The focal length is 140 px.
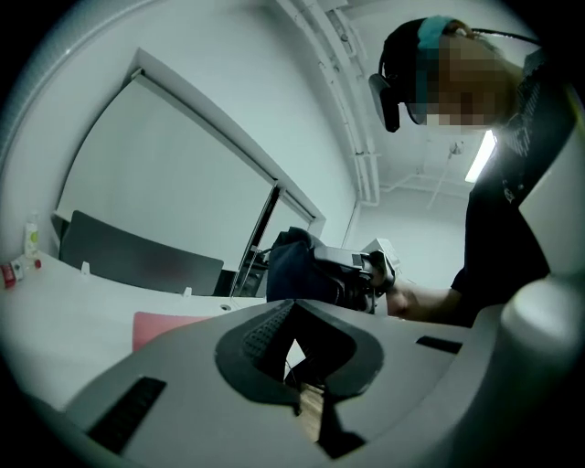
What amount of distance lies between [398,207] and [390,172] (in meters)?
0.723

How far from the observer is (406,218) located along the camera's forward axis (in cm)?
220.6

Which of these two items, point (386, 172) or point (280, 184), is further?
point (386, 172)

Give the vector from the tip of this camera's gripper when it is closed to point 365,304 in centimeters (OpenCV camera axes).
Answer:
(10.7, 5.9, 7.8)

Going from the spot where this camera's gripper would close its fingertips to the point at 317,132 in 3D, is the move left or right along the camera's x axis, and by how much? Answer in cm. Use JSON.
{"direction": "right", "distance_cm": 25.4}

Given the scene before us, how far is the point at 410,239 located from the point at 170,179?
3.227m

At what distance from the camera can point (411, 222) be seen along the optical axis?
213.6cm

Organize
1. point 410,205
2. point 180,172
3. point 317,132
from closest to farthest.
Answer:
point 180,172
point 317,132
point 410,205

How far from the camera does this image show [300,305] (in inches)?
3.86

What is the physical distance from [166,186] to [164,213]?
5.67 inches

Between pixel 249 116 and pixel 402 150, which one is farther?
pixel 402 150

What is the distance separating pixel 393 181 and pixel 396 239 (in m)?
1.237

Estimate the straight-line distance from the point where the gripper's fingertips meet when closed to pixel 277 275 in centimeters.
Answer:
9.3

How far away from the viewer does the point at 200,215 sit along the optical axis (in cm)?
75.6

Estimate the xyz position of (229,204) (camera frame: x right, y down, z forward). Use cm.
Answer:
(-42.9, -20.0, 89.2)

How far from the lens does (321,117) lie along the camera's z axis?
1218 millimetres

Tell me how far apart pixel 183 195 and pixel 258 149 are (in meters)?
0.555

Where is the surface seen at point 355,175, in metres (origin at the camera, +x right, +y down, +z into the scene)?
(1.105, -1.011, 2.203)

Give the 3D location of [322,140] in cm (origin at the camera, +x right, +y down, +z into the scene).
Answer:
(32.5, -101.1, 131.5)

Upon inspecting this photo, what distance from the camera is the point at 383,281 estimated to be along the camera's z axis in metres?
0.189

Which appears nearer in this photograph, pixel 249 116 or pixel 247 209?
pixel 249 116

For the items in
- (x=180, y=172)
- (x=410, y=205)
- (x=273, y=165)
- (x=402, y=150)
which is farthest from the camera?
(x=410, y=205)

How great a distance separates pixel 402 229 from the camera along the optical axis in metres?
2.193

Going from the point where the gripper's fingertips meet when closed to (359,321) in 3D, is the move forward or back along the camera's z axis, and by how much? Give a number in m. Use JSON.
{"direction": "back", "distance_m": 0.044}

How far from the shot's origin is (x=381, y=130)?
1620mm

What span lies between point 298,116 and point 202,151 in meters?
0.843

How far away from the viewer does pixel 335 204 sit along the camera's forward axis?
1.864 meters
